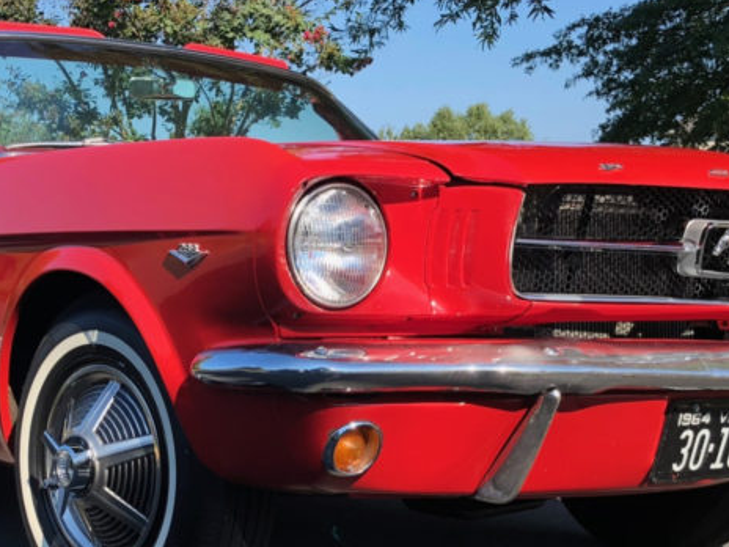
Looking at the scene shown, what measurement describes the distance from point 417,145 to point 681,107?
51.5 ft

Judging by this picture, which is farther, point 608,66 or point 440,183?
point 608,66

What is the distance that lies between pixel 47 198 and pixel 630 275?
4.96 ft

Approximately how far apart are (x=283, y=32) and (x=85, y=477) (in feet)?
21.8

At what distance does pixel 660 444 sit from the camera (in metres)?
2.86

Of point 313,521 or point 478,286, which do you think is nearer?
point 478,286

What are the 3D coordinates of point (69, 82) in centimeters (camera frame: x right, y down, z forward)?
(-100, -65, 406)

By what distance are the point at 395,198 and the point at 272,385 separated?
500 millimetres

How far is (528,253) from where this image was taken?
2.79 m

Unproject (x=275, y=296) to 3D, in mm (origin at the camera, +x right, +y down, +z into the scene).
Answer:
(-188, 48, 2549)

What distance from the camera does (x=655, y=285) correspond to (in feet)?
9.73

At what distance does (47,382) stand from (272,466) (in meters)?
0.92

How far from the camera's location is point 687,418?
2874mm

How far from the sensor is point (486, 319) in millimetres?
2688

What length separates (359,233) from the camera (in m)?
2.61

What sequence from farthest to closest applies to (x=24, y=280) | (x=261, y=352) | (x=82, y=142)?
(x=82, y=142) → (x=24, y=280) → (x=261, y=352)

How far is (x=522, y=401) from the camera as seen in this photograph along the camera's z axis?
103 inches

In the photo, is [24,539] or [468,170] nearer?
[468,170]

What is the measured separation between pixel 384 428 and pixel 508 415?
0.28 metres

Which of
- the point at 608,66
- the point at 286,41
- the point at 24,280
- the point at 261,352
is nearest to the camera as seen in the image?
the point at 261,352

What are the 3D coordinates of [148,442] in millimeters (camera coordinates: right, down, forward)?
(-537, 419, 2979)

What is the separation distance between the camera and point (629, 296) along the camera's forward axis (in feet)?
9.56

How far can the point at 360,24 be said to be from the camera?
963 cm
